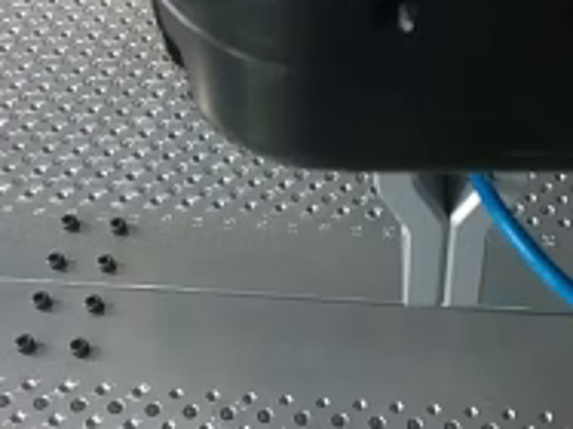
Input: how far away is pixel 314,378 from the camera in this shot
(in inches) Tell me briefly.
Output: From where the picture was taken, pixel 314,378 is about 20.0 in away.
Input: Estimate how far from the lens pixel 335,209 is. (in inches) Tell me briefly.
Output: From where the picture was taken, pixel 335,209 is about 23.2 in away.
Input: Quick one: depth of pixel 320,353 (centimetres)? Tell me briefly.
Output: Along the camera's viewing axis, pixel 320,353 is 51.8 cm out.
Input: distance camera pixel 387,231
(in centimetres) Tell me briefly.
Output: From where the picture was taken, pixel 387,231 is about 57.6 cm away.
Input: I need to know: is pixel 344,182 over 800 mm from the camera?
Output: no
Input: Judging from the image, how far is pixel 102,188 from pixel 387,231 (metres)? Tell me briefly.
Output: The estimated distance from pixel 387,231 to pixel 102,188 is 0.186 m.
